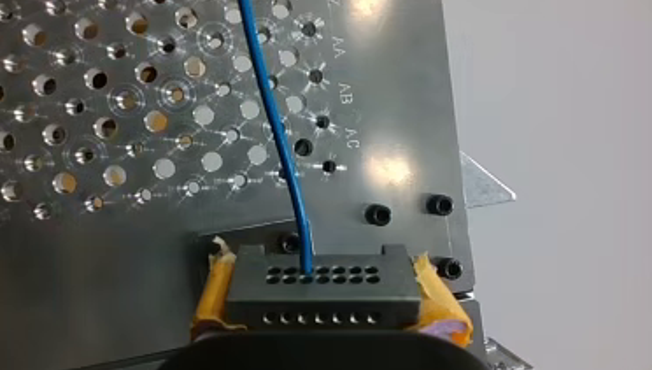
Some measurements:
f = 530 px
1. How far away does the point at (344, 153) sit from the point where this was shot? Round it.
24 cm
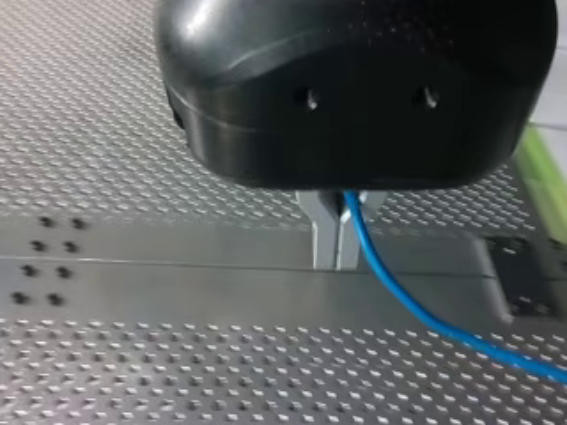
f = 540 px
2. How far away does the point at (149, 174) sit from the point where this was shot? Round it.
60 cm
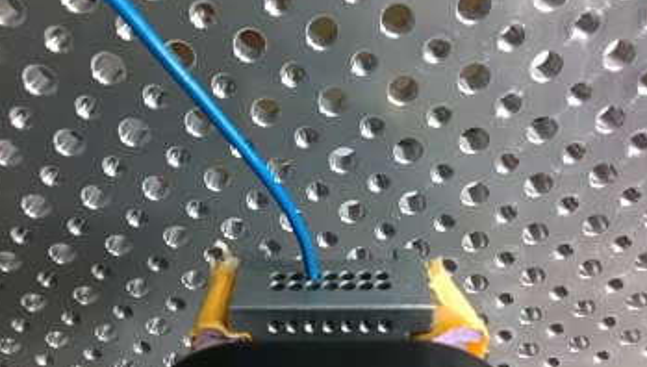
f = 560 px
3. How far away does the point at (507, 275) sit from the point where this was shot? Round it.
20 cm
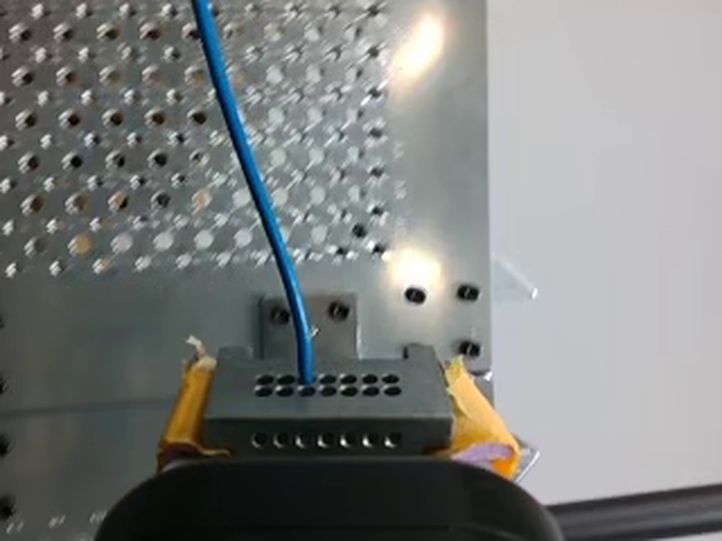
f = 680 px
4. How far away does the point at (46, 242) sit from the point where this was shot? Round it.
32 cm
